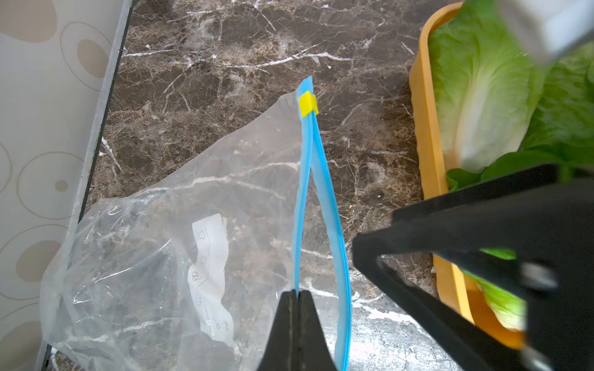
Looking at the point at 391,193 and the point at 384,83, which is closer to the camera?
the point at 391,193

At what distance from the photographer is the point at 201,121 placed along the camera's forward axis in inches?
12.70

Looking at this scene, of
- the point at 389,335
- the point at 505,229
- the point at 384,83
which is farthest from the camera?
the point at 384,83

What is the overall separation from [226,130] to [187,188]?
3.92 inches

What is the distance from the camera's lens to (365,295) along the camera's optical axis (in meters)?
0.258

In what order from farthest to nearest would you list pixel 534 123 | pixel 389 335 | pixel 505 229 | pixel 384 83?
pixel 384 83
pixel 389 335
pixel 534 123
pixel 505 229

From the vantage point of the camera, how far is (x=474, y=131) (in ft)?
0.652

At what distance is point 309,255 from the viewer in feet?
0.891

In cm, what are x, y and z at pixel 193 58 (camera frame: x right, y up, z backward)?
(-16.7, 19.7, -34.5)

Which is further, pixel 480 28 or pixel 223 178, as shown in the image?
pixel 223 178

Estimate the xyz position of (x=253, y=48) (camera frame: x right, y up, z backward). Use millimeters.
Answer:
(-67, 208, -338)

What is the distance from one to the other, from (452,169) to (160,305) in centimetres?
37.3

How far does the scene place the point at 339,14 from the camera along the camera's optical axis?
0.333 metres

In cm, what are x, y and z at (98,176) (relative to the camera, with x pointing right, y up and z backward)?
(-30.6, 1.2, -32.3)

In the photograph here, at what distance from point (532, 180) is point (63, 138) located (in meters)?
0.559

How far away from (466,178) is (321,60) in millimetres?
248

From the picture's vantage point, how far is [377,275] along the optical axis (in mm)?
95

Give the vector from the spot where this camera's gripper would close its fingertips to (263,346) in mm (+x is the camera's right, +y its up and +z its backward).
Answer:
(-39, -136, -160)

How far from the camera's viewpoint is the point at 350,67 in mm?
315

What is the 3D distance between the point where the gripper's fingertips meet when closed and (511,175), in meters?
0.120

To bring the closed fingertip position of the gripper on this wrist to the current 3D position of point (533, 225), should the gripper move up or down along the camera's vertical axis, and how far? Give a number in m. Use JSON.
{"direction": "up", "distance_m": 0.041}

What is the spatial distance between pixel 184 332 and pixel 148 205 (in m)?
0.168

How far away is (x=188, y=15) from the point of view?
0.362 metres

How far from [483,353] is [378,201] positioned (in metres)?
0.216

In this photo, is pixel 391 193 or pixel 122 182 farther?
pixel 122 182

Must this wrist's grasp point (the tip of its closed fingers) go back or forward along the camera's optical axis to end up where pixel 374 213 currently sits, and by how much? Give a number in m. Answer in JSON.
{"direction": "forward", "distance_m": 0.178}

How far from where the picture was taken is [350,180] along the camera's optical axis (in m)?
0.285
